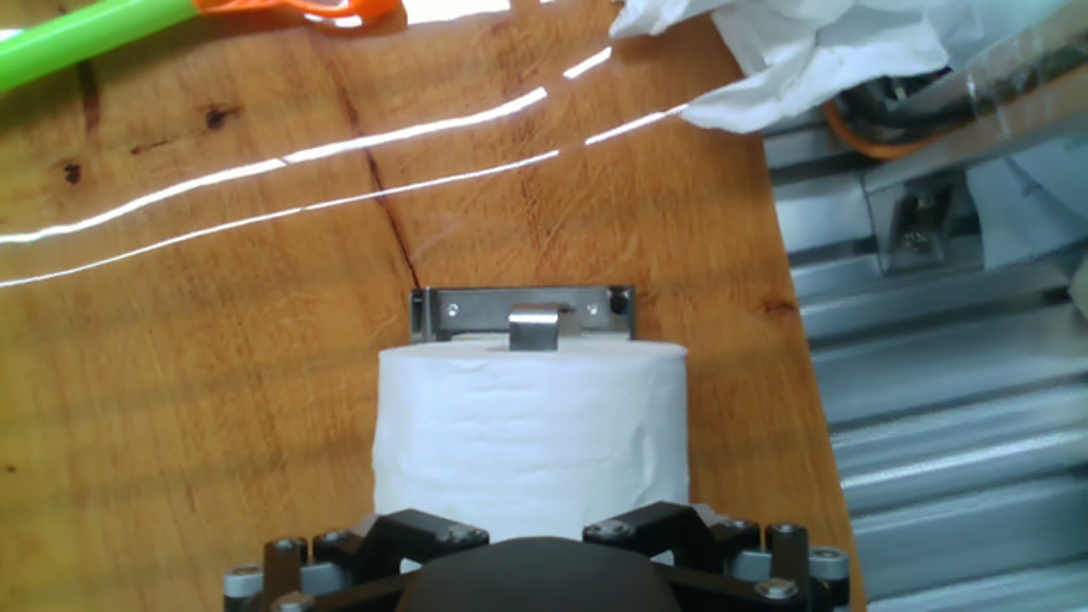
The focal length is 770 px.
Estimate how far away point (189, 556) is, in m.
0.35
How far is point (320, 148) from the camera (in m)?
0.36
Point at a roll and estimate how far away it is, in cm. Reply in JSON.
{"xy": [531, 441], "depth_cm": 23.6}
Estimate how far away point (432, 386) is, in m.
0.25
